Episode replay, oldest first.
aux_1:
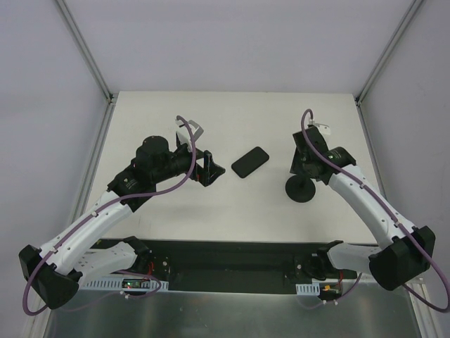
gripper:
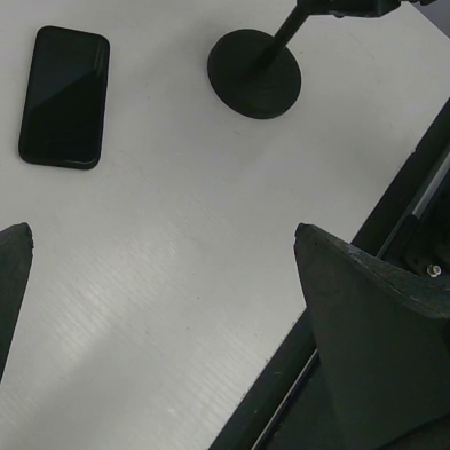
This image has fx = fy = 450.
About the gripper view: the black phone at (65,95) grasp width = 7.4 centimeters.
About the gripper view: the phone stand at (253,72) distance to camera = 49.6 centimeters.
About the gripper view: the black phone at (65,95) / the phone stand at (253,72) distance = 20.7 centimeters.
